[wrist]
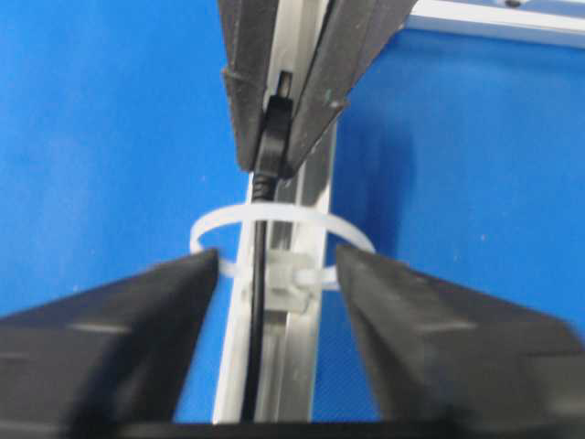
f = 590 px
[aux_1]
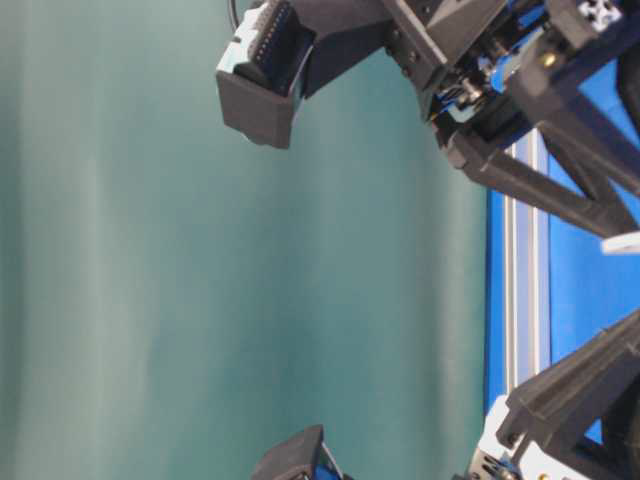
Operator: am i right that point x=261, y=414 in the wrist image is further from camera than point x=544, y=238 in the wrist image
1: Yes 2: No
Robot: 2: No
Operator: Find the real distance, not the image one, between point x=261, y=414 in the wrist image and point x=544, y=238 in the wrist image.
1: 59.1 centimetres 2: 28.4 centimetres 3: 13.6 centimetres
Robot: 3: 13.6 centimetres
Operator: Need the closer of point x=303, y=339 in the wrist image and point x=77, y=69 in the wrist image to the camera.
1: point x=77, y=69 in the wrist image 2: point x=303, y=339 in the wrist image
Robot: 2: point x=303, y=339 in the wrist image
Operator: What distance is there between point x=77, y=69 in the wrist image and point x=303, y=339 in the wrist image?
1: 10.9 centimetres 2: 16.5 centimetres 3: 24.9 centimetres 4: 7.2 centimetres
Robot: 2: 16.5 centimetres
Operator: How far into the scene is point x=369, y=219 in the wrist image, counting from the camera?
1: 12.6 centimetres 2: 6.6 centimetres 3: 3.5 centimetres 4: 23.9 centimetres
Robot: 4: 23.9 centimetres
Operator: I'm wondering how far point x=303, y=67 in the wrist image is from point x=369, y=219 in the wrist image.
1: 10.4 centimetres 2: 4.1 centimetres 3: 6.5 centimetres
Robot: 3: 6.5 centimetres
